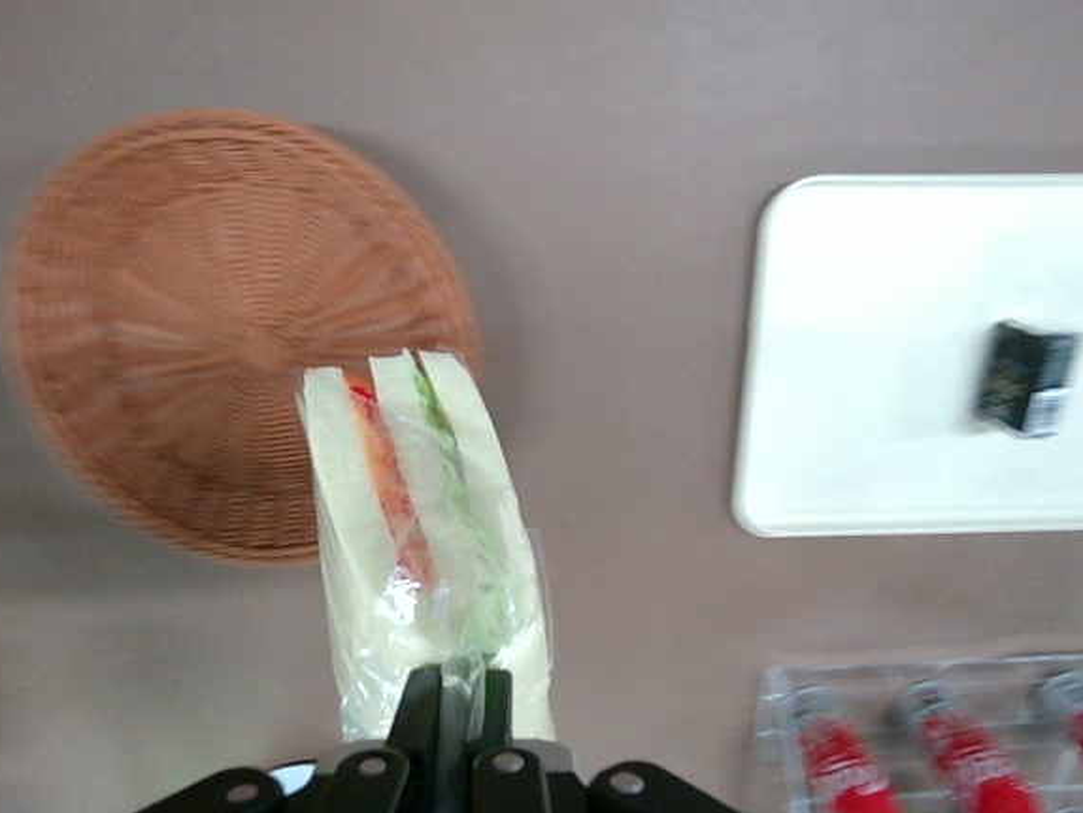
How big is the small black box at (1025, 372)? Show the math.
True size ≈ 7.1 cm
Edge pixels: (1010, 431), (1037, 331)
Size in the image = √((1037 − 1010)² + (431 − 331)²) = 104 px
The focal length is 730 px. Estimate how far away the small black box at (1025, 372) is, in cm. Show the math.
Depth = focal length × true size ÷ size in the image = 730 × 7.1 ÷ 104 = 49.8 cm
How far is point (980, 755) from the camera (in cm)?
56.2
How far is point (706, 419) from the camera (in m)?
0.550
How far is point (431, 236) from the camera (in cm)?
44.3
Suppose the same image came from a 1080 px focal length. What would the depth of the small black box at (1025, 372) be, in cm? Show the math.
Depth = focal length × true size ÷ size in the image = 1080 × 7.1 ÷ 104 = 73.7 cm
